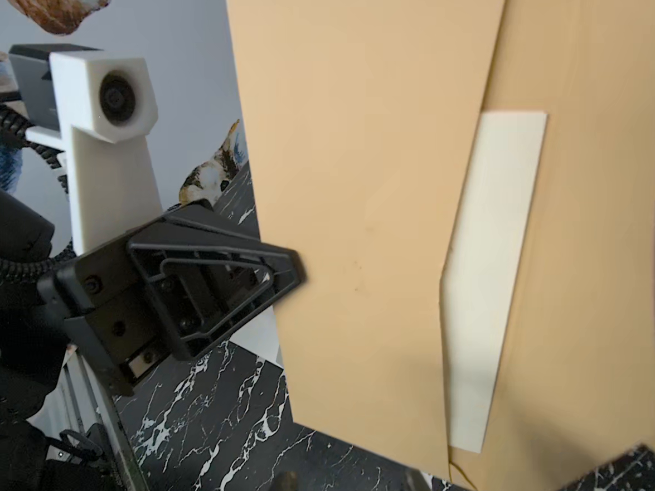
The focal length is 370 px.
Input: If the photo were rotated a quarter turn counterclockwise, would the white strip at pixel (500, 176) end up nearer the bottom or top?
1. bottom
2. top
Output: 2
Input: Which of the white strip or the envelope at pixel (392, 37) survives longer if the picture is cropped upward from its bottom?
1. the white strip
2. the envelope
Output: 2
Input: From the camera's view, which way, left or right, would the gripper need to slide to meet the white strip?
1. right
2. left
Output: 1
